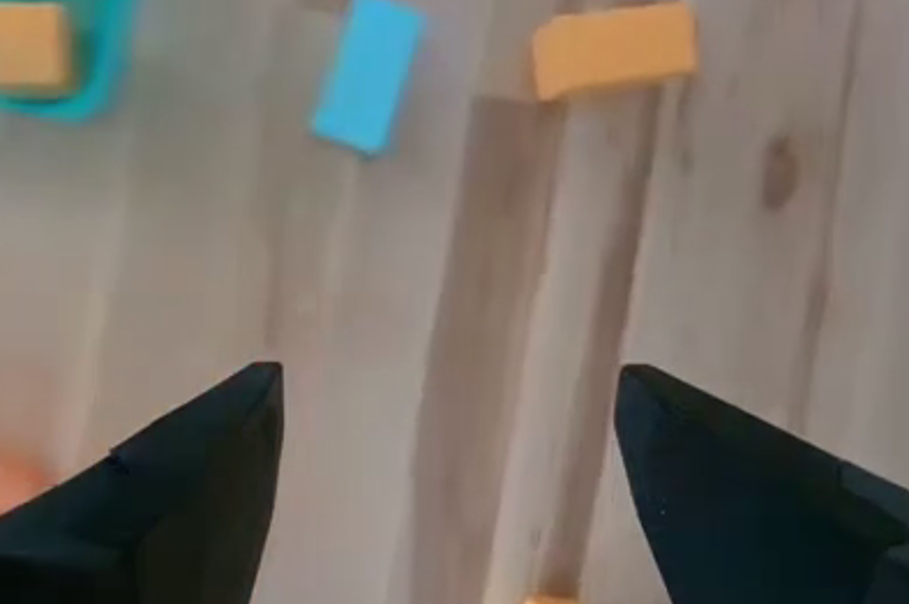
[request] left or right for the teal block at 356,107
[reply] left
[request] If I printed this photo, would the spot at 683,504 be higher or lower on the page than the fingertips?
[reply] lower
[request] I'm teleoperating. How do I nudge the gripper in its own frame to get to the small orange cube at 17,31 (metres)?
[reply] 0.147 left, 0.046 up and 0.183 forward
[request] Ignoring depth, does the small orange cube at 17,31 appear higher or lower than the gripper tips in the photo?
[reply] higher
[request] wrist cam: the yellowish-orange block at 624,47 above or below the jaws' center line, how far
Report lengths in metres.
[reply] 0.038 up
